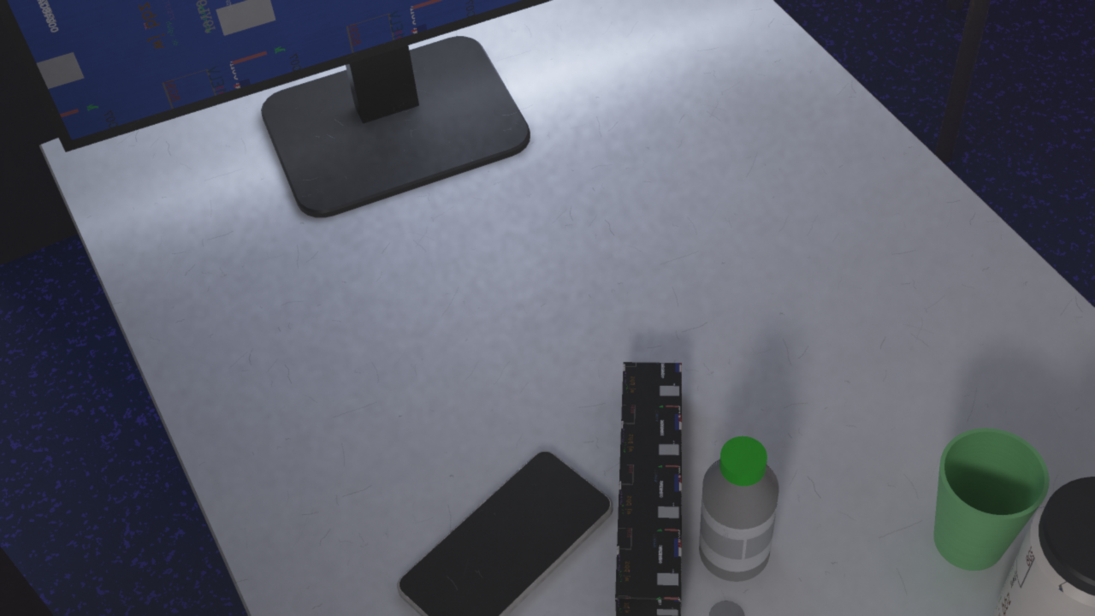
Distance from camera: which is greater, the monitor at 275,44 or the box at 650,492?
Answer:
The monitor is more distant.
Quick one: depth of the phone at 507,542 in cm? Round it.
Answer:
99 centimeters from the camera.
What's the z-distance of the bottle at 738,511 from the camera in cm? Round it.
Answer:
Around 90 centimeters.
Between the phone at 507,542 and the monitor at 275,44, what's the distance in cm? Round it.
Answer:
About 46 centimeters apart.
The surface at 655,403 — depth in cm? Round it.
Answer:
That's 102 centimeters.
